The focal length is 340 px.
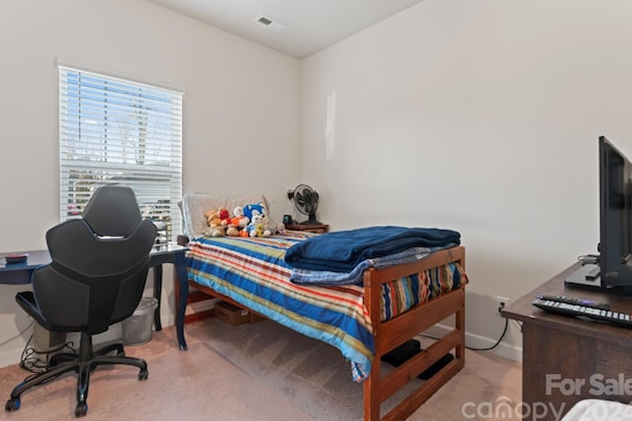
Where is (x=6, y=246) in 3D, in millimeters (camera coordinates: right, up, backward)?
(-2048, -237, -2148)

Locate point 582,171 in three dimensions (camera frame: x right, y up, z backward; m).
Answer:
(1.60, 0.24, -2.13)

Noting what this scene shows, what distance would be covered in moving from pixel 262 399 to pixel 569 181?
7.31ft

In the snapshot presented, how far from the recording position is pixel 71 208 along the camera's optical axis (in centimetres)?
242

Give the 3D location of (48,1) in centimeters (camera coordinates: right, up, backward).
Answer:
(-189, 147, -224)

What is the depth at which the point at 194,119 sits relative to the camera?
3.06 m

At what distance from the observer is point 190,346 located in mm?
2511

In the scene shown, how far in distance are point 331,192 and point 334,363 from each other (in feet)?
5.92

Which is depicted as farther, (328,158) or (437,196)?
(328,158)

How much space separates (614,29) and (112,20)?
338 cm

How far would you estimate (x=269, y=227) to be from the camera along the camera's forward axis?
3.03m

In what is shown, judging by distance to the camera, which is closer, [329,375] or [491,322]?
[329,375]

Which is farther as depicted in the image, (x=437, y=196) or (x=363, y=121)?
(x=363, y=121)

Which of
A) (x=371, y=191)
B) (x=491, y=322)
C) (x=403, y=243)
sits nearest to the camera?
(x=403, y=243)

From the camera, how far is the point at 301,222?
3.82m

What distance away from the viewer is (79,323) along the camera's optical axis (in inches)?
69.3

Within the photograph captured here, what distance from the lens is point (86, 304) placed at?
1.75 meters

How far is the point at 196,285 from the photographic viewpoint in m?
2.78

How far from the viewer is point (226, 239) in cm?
262

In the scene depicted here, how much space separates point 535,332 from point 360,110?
2658 mm

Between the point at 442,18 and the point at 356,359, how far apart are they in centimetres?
261

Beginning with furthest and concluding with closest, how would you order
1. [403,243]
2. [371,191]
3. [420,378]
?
[371,191]
[420,378]
[403,243]

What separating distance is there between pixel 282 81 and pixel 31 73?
2.28 m
